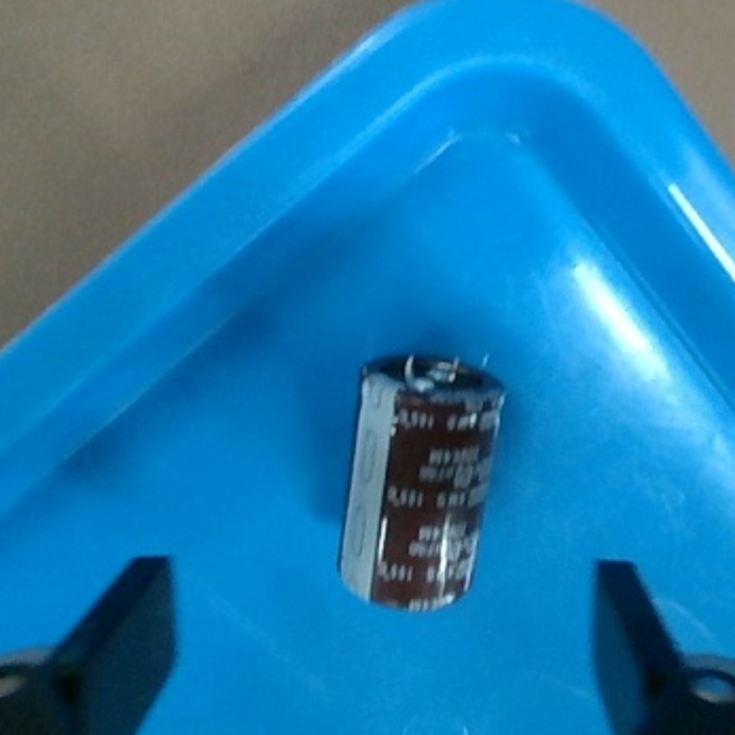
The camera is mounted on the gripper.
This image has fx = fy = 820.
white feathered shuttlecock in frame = No.
